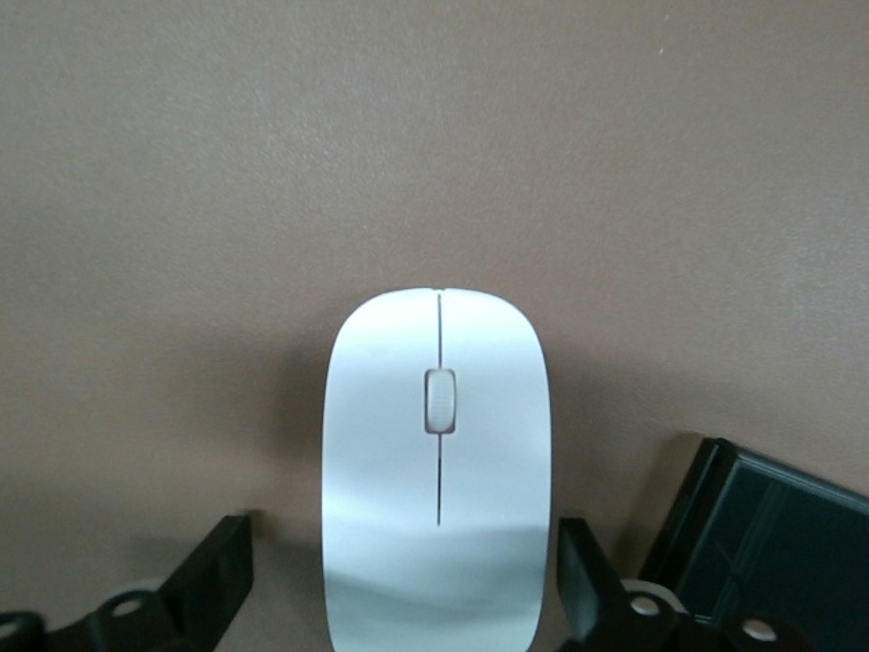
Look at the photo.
If the arm is centered on the mouse at column 436, row 469 and needs to be centered on the phone at column 774, row 545, does it move left or right in the camera view?
A. left
B. right
B
To find the phone at column 774, row 545 in the image after spotting the mouse at column 436, row 469, should I look left or right?
A. right
B. left
A
